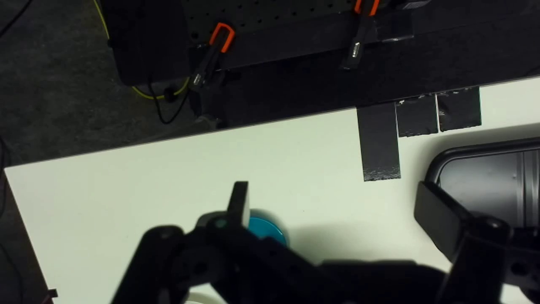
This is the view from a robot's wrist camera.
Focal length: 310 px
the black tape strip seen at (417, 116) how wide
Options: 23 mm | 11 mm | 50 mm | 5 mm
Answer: 50 mm
